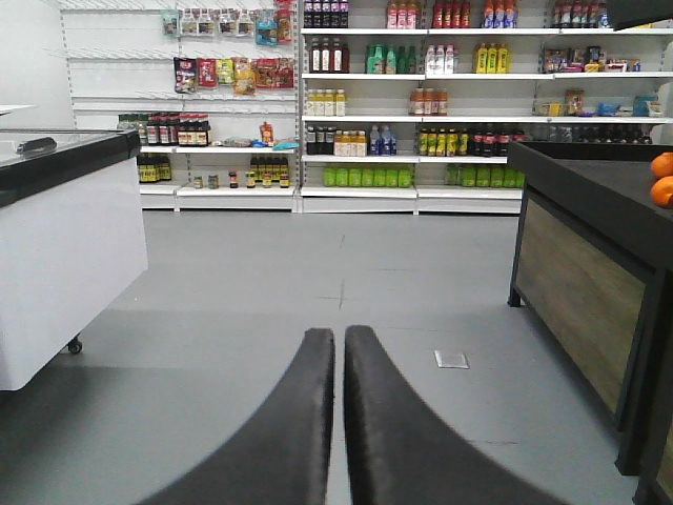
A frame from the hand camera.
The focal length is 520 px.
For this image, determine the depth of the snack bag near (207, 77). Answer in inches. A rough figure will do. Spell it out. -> one hundred fifty-eight inches
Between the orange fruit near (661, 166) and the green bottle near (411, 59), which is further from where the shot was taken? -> the green bottle
